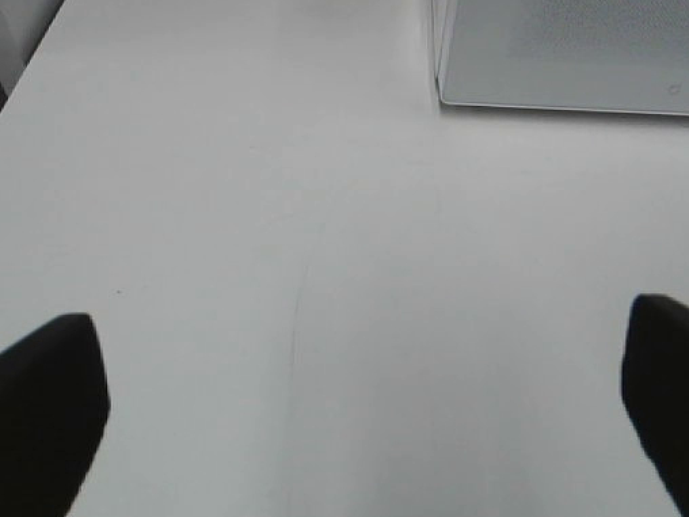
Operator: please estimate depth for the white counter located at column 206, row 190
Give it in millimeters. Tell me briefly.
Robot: I'd say 488mm.
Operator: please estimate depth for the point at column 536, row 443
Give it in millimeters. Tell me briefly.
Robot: I'd say 376mm.
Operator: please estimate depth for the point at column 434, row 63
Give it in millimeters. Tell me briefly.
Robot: I'd say 564mm.
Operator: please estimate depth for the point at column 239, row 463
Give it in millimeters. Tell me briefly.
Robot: I'd say 371mm.
